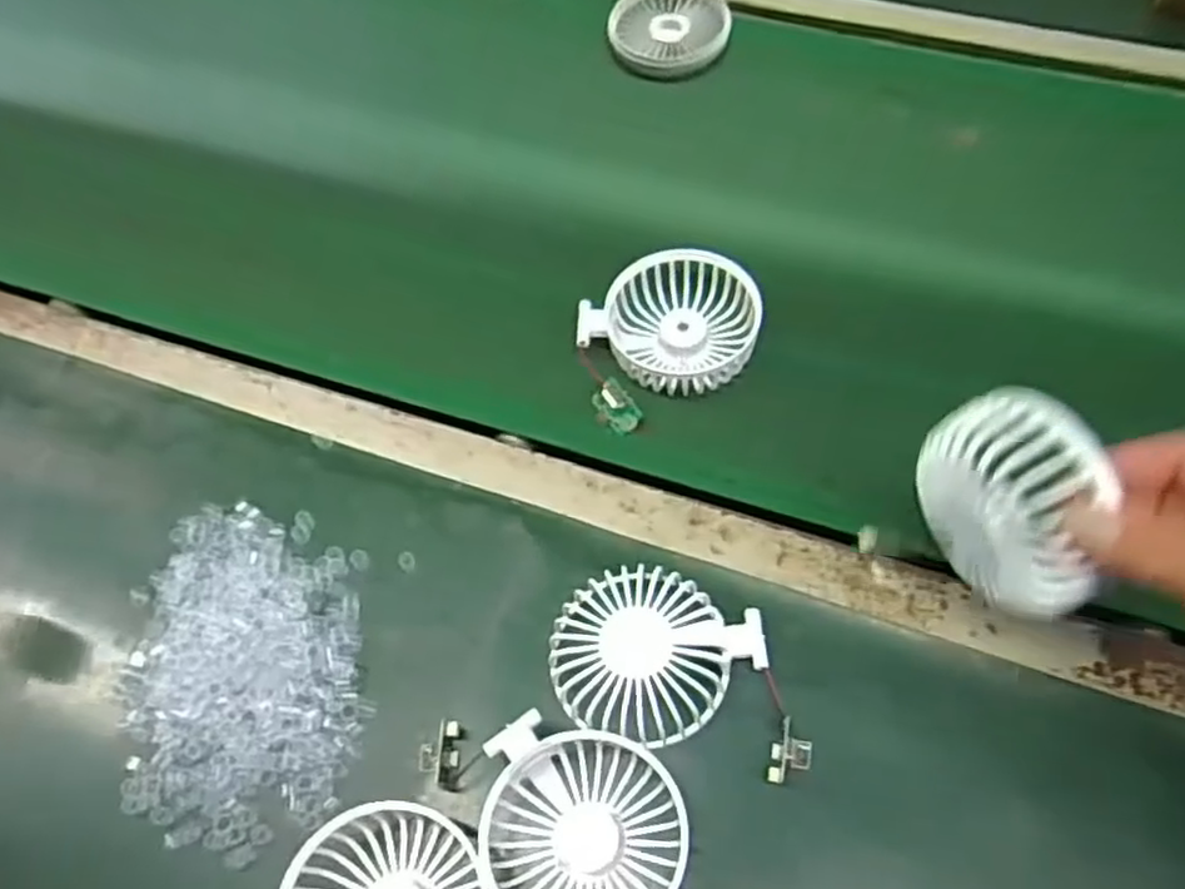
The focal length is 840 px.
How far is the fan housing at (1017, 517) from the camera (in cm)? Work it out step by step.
Endpoints: (1017, 386), (1017, 616)
Actual size ≈ 9.3 cm
Size in the image = 616 − 386 = 230 px
Distance = focal length × actual size ÷ size in the image = 840 × 9.3 ÷ 230 = 34.0 cm
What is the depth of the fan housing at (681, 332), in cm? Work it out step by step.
Endpoints: (575, 324), (762, 324)
Actual size ≈ 11.2 cm
Size in the image = 762 − 575 = 187 px
Distance = focal length × actual size ÷ size in the image = 840 × 11.2 ÷ 187 = 50.3 cm
